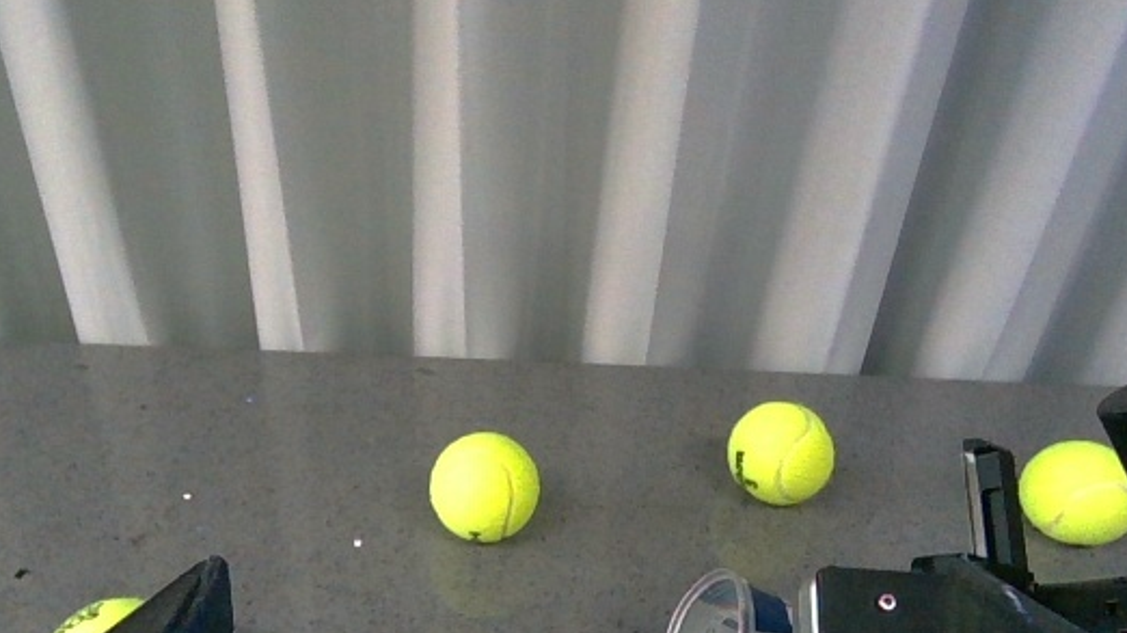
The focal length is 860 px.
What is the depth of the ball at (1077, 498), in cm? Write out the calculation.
Actual span ≈ 6.6 cm
Opposite edges: (1053, 446), (1099, 544)
Span in the image = √((1099 − 1053)² + (544 − 446)²) = 108 px
Distance from the camera = focal length × actual span ÷ span in the image = 860 × 6.6 ÷ 108 = 52.6 cm
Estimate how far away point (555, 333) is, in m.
0.758
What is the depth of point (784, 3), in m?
0.611
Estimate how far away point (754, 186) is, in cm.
68.6
